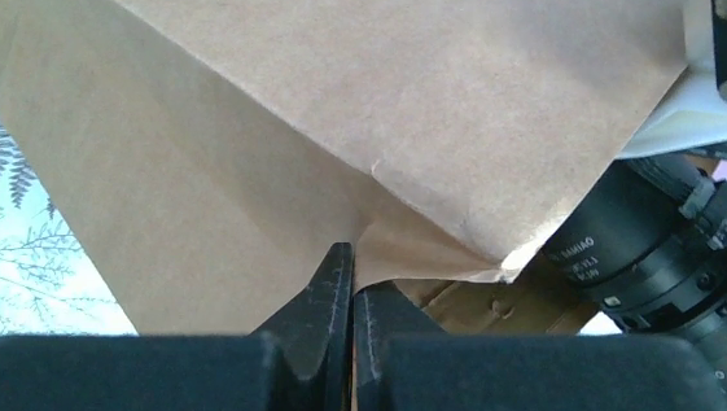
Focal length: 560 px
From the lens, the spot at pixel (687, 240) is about 17.3 cm away.
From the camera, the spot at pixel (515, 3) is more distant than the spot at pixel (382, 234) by 2.5 cm.
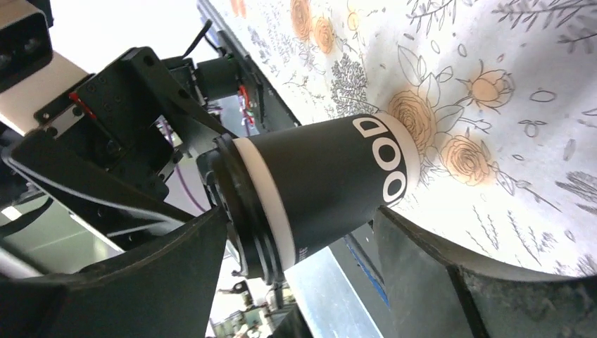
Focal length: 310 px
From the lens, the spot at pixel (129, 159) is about 22.3 cm away.
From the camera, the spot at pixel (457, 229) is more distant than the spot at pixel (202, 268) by 6.4 cm.
